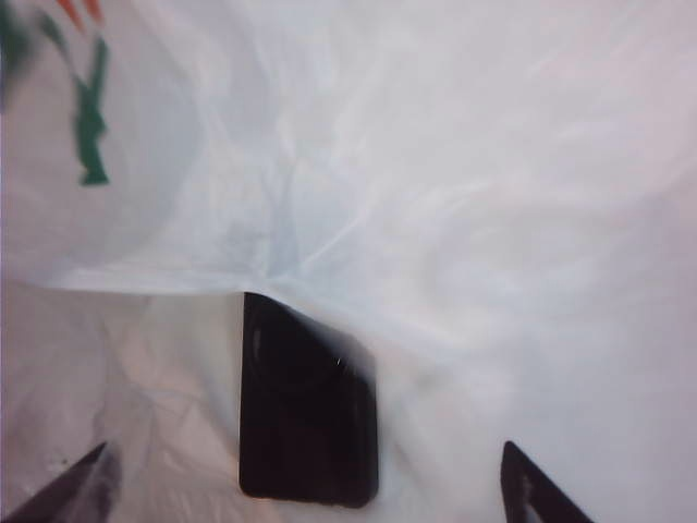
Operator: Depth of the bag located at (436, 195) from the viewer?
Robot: Approx. 235 mm.
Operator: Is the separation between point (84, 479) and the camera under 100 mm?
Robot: Yes.
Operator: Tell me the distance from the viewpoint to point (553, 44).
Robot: Approx. 220 mm.
